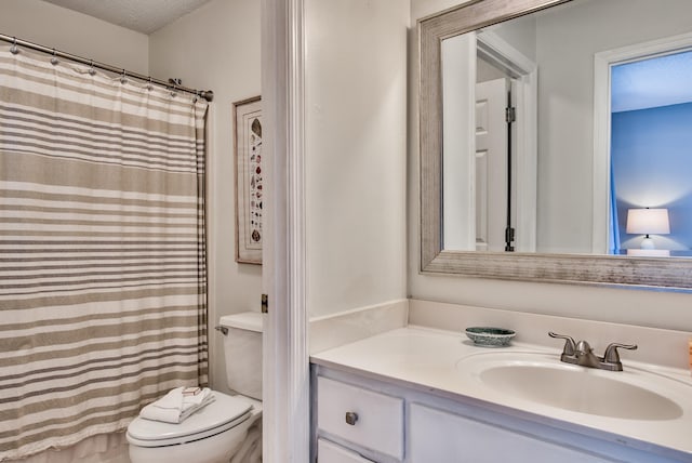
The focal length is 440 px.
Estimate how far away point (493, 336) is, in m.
1.310
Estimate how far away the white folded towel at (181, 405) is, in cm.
175.0
